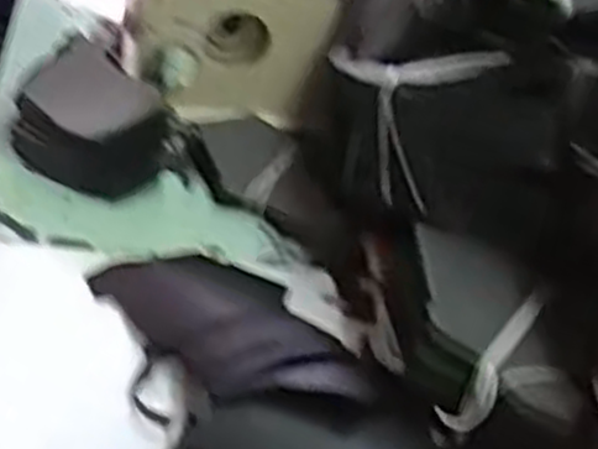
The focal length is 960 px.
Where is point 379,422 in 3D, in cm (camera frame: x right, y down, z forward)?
(5.0, 12.4, 61.0)

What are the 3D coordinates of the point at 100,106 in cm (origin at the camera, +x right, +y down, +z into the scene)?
(-16.5, -9.8, 79.2)

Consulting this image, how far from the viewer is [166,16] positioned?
80.6 centimetres

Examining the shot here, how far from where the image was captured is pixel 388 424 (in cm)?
61.3

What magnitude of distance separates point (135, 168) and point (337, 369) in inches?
10.32

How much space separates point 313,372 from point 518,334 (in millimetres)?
131

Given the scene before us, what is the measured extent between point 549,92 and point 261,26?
0.303 meters

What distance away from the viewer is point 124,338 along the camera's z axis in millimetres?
685

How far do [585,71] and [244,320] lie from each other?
27.2cm

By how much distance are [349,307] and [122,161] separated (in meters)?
0.217

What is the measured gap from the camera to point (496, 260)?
2.119ft

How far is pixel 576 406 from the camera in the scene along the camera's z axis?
57.9 centimetres

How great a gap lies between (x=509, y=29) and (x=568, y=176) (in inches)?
4.67

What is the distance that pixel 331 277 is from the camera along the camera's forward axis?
76.6 cm

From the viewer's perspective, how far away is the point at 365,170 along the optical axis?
78.8 cm

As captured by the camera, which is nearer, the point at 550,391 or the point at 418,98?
the point at 550,391

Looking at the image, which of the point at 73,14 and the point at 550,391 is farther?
the point at 73,14

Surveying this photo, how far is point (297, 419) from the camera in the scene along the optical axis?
23.81 inches

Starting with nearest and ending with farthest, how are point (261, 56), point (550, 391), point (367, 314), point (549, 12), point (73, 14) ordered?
point (550, 391) → point (549, 12) → point (367, 314) → point (261, 56) → point (73, 14)

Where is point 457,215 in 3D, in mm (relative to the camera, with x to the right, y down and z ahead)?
(104, -5, 656)

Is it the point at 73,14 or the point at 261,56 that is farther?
the point at 73,14

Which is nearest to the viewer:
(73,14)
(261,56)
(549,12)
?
(549,12)

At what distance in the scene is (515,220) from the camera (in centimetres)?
62.3
